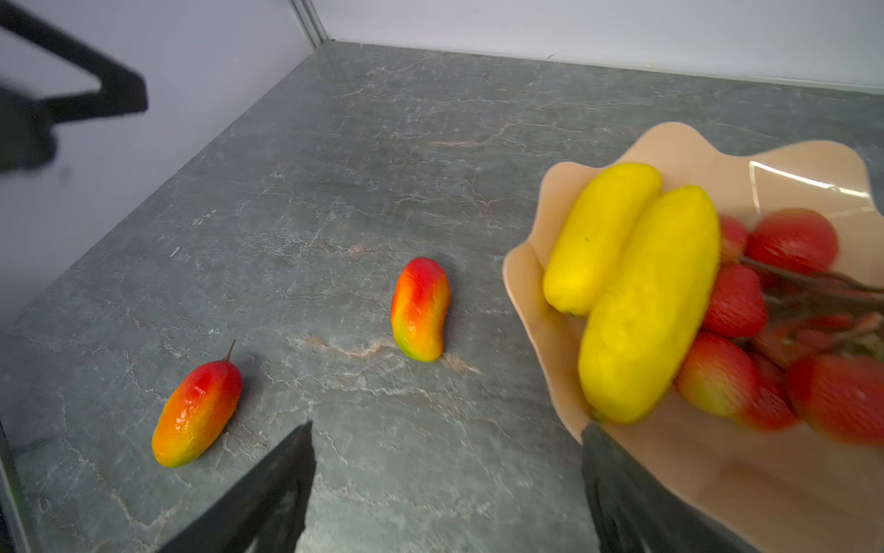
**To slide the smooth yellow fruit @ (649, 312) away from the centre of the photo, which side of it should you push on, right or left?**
left

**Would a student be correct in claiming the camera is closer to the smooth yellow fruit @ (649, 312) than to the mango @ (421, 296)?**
yes

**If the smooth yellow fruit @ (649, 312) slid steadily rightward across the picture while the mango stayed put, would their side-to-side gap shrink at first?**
no

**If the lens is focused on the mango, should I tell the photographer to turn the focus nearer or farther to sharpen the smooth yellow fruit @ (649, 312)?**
nearer

